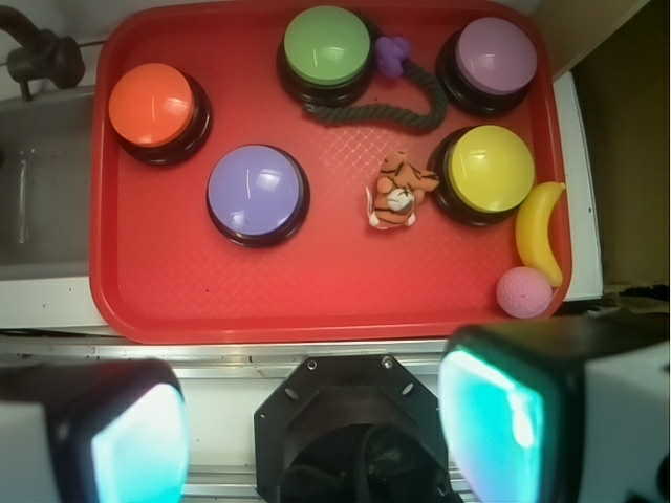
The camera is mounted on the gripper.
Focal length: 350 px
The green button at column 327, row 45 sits 0.273 m from the camera.
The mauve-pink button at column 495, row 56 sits 0.277 m from the camera.
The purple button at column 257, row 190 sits 0.261 m from the camera.
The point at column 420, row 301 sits 0.287 m from the camera.
